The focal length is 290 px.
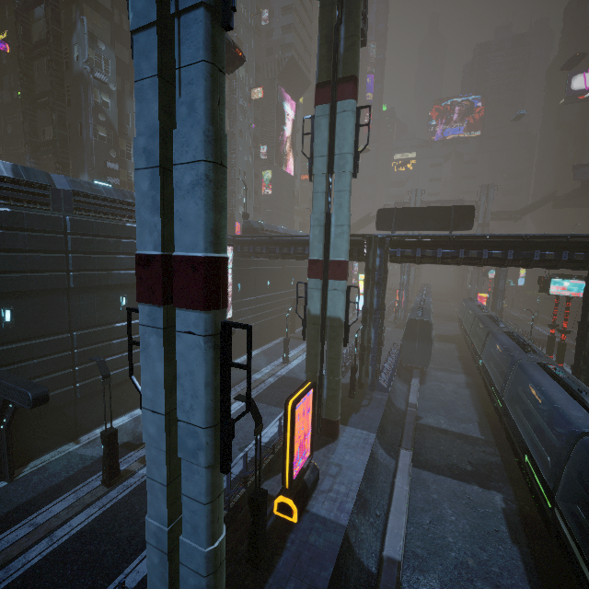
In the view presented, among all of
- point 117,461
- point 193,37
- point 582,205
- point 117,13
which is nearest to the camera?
point 193,37

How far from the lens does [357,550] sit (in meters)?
11.2

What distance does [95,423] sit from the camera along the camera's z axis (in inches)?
673

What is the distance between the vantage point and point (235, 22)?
4053 cm

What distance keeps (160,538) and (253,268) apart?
25044 mm

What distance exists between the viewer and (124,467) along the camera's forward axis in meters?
14.2

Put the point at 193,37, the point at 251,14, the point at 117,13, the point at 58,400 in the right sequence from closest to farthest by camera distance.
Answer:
the point at 193,37 < the point at 58,400 < the point at 117,13 < the point at 251,14

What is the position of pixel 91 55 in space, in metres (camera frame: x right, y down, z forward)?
(-17.42, -20.50, 25.28)

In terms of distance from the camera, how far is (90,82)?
24766mm

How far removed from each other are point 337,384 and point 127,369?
512 inches

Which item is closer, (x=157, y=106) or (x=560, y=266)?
(x=157, y=106)

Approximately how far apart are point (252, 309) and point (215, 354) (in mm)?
25137

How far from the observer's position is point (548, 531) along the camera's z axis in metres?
11.3

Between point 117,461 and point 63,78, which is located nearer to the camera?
point 117,461

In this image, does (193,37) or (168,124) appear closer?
(193,37)

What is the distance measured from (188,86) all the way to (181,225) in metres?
2.60

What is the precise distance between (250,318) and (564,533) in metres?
25.7

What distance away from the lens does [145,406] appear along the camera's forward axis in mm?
6938

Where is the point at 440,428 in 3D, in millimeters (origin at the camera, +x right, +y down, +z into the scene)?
(10077, 9250, 20344)

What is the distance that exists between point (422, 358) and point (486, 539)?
56.8 feet

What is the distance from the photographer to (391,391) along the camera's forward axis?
23.8 metres

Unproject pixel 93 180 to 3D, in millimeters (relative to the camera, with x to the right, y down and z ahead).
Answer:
(-12077, -6826, 17688)

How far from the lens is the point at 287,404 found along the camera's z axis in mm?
11086
